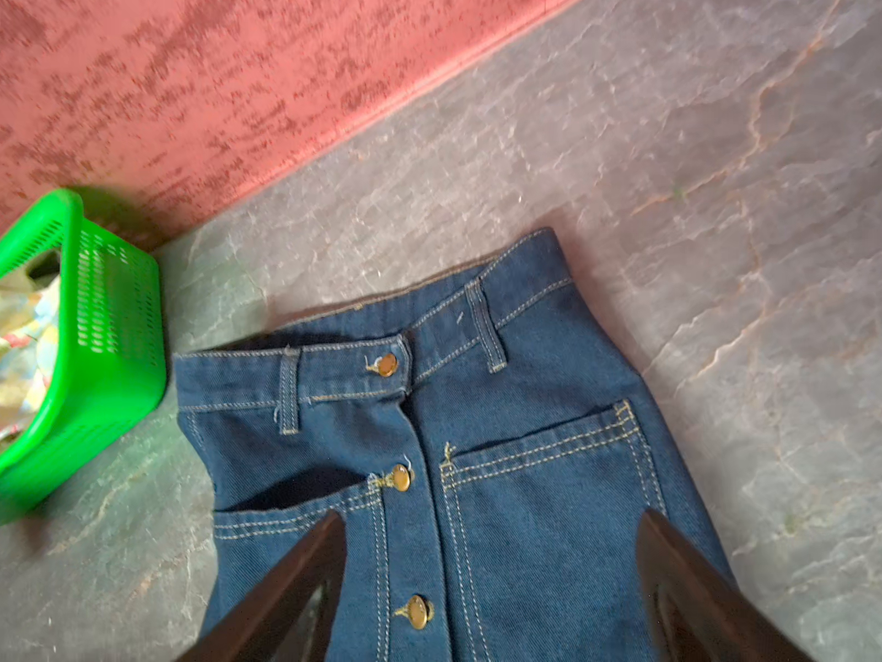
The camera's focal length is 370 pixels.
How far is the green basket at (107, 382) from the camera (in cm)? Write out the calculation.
Real span ~ 29.1 cm
Opposite edges: (64, 189), (64, 481)
Span in the image = 481 - 189 = 292 px
Depth = focal length * real span / span in the image = 370 * 29.1 / 292 = 36.9 cm
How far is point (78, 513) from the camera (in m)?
0.41
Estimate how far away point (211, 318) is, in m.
0.40
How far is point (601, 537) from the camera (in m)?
0.20
